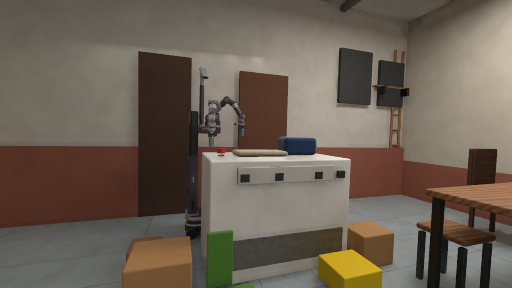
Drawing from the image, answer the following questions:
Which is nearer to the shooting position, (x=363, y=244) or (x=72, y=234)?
(x=363, y=244)

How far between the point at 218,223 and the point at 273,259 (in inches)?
21.92

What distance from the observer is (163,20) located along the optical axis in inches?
120.22

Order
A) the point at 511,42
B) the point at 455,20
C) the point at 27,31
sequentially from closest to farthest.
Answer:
the point at 27,31 → the point at 511,42 → the point at 455,20

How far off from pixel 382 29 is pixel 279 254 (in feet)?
14.771

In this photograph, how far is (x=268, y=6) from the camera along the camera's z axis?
138.27 inches

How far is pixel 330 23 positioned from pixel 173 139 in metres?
3.270

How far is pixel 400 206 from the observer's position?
3.758 metres

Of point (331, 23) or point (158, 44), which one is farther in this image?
point (331, 23)

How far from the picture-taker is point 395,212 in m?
3.453

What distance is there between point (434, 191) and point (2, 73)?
441.8 centimetres

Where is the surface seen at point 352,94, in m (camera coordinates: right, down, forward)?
(1.733, -0.889, 4.008)

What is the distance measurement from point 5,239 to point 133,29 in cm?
276.5

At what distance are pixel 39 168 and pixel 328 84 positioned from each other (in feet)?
14.038

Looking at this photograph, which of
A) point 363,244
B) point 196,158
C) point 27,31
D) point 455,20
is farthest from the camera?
point 455,20

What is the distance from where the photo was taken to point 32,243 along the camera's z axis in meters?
2.256

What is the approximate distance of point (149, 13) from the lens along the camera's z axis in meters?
2.996

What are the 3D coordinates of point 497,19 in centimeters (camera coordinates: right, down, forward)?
(343.9, -177.3, 317.9)

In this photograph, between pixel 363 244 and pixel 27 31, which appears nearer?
pixel 363 244

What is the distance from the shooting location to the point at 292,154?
2.176 m

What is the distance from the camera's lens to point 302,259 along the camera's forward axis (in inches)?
74.64

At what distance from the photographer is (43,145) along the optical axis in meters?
2.712

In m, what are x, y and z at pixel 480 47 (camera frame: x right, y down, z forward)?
(3.377, -1.452, 3.358)
